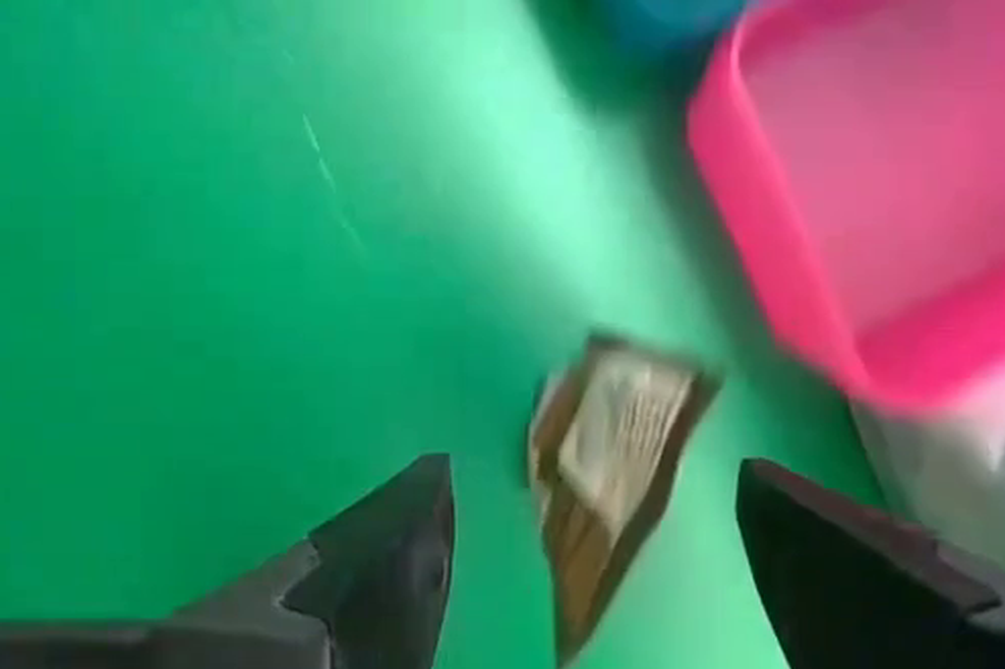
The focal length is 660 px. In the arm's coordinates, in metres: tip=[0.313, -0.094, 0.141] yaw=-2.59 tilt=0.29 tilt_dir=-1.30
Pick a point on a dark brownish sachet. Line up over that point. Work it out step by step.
Dark brownish sachet: at (603, 478)
Going straight down, the gripper lands at: (538, 385)
Error right in the image ≈ 0.011 m
Error up in the image ≈ -0.016 m
Image right, in the arm's axes = (cos(yaw), sin(yaw)) = (cos(-2.59), sin(-2.59)) = (-0.852, -0.524)
Image up, in the arm's axes = (-sin(yaw), cos(yaw)) = (0.524, -0.852)
Move = error right * image right + error up * image up = 0.011 * (-0.852, -0.524) + (-0.016) * (0.524, -0.852) = (-0.018, 0.008) m
Goal = tip + move = (0.313, -0.094) + (-0.018, 0.008) = (0.295, -0.086) m
Length of the move = sqrt((-0.018)^2 + 0.008^2) = 0.01970 m
Lined up before moving (within 0.02 m)? 0.01970 < 0.02, so yes
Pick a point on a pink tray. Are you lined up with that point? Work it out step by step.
Pink tray: at (938, 184)
Going straight down, the gripper lands at: (538, 385)
Error right in the image ≈ 0.152 m
Error up in the image ≈ 0.077 m
Image right, in the arm's axes = (cos(yaw), sin(yaw)) = (cos(-2.59), sin(-2.59)) = (-0.852, -0.524)
Image up, in the arm's axes = (-sin(yaw), cos(yaw)) = (0.524, -0.852)
Move = error right * image right + error up * image up = 0.152 * (-0.852, -0.524) + 0.077 * (0.524, -0.852) = (-0.089, -0.145) m
Goal = tip + move = (0.313, -0.094) + (-0.089, -0.145) = (0.224, -0.239) m
Length of the move = sqrt((-0.089)^2 + (-0.145)^2) = 0.170 m
Lined up (within 0.02 m)? 0.170 >= 0.02, so no
